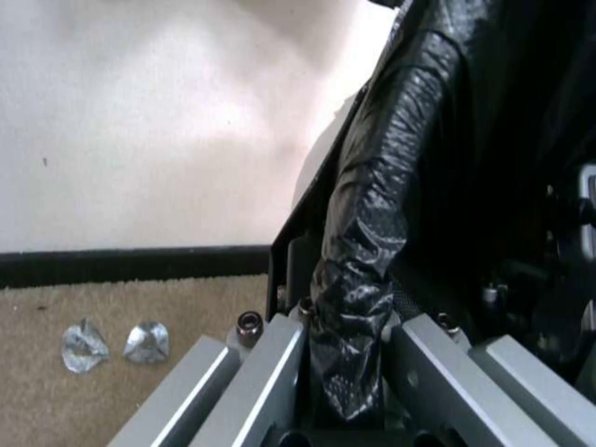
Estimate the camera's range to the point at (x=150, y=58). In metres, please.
0.324 m
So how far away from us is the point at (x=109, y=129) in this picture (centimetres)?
34.9 cm
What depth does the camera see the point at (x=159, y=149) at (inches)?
14.9 in
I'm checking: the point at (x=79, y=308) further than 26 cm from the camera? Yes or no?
yes
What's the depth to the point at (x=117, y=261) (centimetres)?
44.8 cm
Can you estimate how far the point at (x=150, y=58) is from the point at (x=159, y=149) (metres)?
0.086 m
